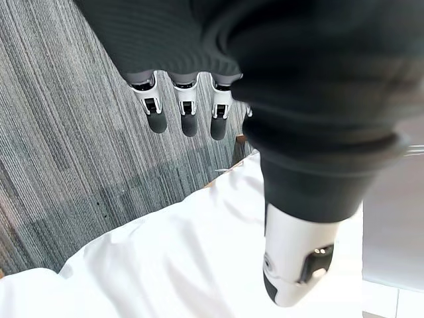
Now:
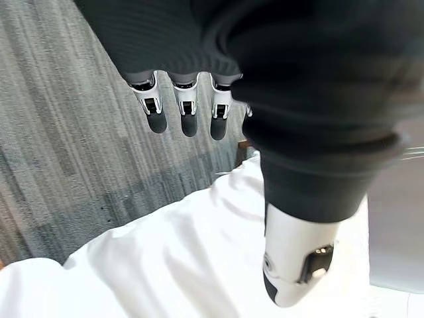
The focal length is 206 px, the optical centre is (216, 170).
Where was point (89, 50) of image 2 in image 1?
[82, 35]
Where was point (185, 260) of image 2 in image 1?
[186, 268]
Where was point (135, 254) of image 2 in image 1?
[134, 261]
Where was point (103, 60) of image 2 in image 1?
[97, 47]
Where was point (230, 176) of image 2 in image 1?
[231, 175]
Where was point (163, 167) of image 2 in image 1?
[160, 161]
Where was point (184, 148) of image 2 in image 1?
[182, 142]
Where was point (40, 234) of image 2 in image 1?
[35, 231]
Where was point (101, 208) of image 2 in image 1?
[97, 203]
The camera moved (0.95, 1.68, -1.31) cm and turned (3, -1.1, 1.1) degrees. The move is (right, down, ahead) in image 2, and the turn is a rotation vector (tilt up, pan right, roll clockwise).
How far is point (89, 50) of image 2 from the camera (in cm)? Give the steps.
In image 1: (82, 35)
Lens distortion: small
Corrected for the turn = (82, 35) rotated by (-3, 1.1, -1.1) degrees = (89, 54)
Shift in y = 54 - 50 = 4 px, too small to triangulate
Depth: about 51.4 cm
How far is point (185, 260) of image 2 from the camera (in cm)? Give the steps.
In image 1: (186, 268)
Lens distortion: small
Corrected for the turn = (186, 268) rotated by (-3, 1.1, -1.1) degrees = (191, 282)
Shift in y = 282 - 260 = 22 px
Pixels from centre = 282 - 170 = 112 px
Depth = (focal length * move down - pixels from centre * move ahead) / shift = (206 * 1.68 - 112 * (-1.31)) / 22 = (346.08 - (-146.72)) / 22 = 492.8 / 22 = 22.4 cm
